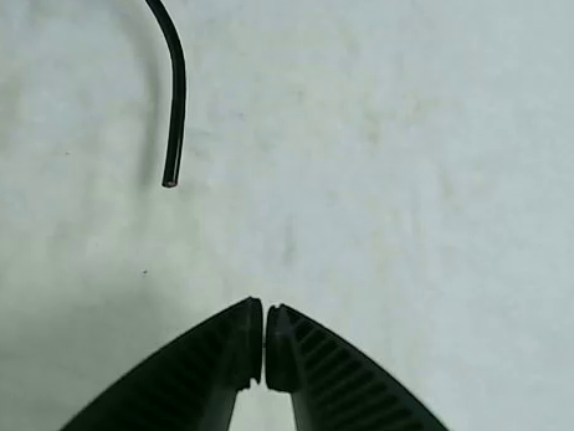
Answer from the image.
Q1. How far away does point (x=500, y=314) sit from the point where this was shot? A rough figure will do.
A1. 8 inches

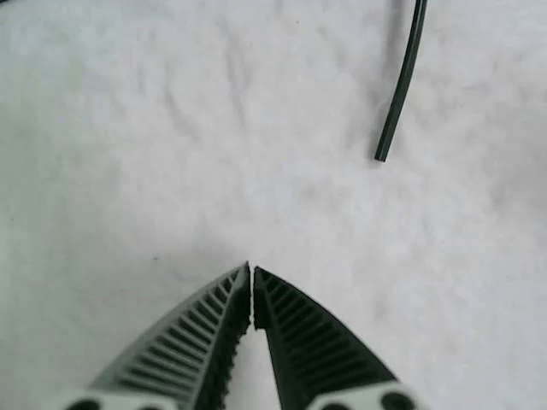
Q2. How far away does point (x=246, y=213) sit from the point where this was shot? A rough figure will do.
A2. 6 inches

